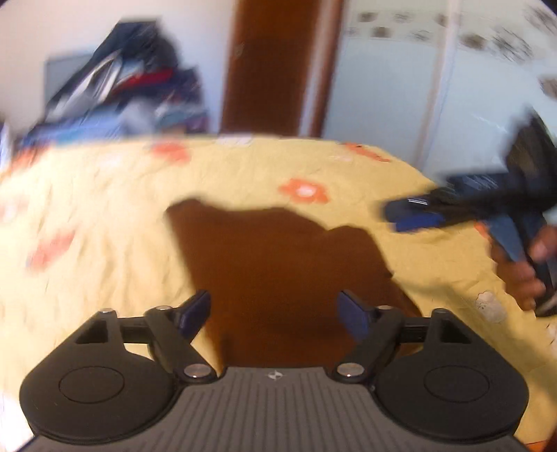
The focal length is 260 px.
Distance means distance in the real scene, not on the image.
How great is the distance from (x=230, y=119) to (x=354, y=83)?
1443mm

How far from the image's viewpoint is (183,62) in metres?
1.84

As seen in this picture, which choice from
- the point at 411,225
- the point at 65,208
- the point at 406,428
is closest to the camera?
the point at 406,428

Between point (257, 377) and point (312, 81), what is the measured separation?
2.88 metres

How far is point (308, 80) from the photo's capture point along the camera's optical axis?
2419 mm

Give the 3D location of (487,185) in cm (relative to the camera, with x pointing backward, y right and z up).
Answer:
(-14.8, 16.3, 3.5)

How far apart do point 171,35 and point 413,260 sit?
95.19 inches

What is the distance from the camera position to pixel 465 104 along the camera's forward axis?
2.304 feet

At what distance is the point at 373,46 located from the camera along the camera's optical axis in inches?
41.57

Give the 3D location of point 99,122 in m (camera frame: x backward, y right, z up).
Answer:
(-0.725, -0.634, 0.395)

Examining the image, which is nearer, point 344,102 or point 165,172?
point 165,172

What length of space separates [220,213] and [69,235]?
0.752 ft

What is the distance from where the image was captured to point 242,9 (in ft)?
5.64

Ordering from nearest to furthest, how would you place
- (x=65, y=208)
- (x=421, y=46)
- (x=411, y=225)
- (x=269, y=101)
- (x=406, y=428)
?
1. (x=406, y=428)
2. (x=411, y=225)
3. (x=65, y=208)
4. (x=421, y=46)
5. (x=269, y=101)

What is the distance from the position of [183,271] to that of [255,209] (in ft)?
0.54

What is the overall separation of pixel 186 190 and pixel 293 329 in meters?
0.32

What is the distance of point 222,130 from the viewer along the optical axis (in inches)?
94.32

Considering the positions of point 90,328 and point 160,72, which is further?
point 160,72

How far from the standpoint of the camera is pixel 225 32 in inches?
72.09

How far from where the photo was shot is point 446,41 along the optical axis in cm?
67.4

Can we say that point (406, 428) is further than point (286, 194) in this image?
No

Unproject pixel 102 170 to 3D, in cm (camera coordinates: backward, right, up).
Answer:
(-43.5, -35.1, 12.6)

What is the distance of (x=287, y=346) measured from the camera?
183mm
